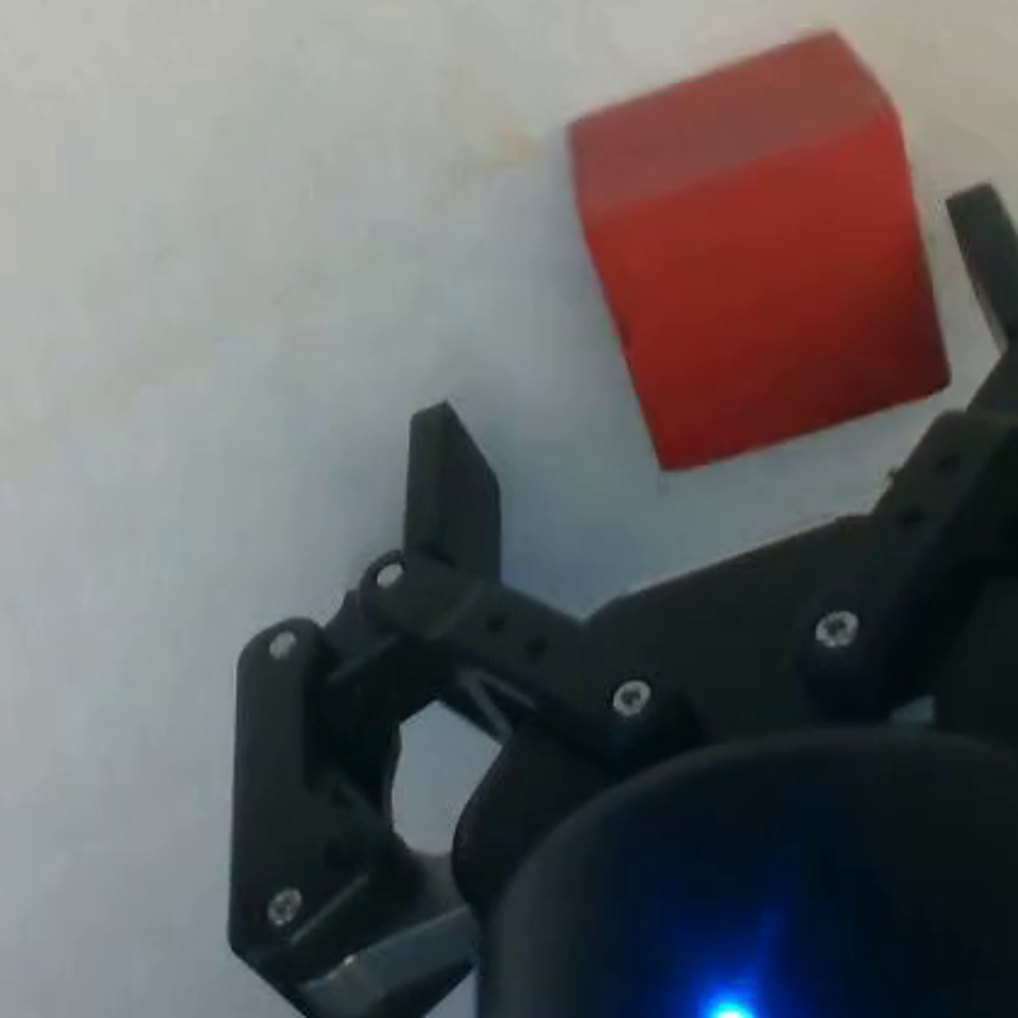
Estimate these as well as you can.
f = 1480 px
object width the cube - 4.8 cm.
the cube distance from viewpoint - 22.4 cm.
